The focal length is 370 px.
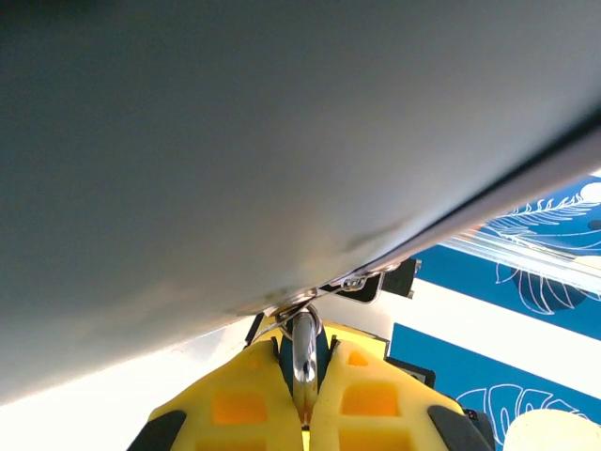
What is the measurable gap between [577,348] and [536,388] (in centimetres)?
12.5

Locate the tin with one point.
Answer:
[235, 142]

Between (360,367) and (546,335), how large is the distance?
845 mm

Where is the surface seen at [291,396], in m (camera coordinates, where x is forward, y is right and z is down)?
(0.067, -0.002, 0.032)

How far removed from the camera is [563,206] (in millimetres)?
655

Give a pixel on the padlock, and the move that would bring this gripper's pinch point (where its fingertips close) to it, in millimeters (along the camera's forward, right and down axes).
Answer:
(303, 350), offset (-17, -1, -9)

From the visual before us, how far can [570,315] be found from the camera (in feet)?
2.48

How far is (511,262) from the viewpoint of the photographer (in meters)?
0.81

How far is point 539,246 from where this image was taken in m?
0.78

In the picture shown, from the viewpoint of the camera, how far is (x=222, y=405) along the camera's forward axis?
6.5cm

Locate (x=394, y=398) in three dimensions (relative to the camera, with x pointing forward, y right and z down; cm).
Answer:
(6.6, 1.7, 3.1)

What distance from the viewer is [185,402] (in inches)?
2.53

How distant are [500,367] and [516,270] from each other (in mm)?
218

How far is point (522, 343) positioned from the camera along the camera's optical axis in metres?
0.74

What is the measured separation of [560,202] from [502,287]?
0.23 meters

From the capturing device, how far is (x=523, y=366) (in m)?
0.72

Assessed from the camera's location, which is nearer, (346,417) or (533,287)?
(346,417)

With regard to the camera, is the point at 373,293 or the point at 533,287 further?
the point at 533,287
